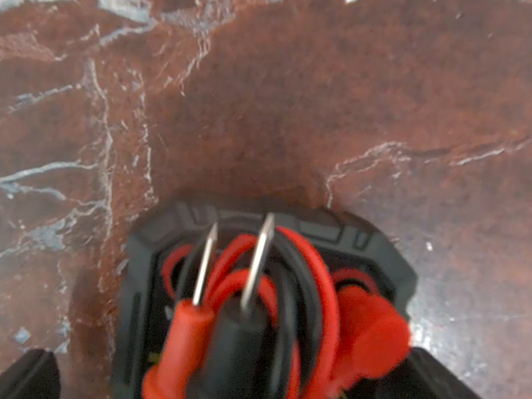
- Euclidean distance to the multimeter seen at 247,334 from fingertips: 4.9 cm.
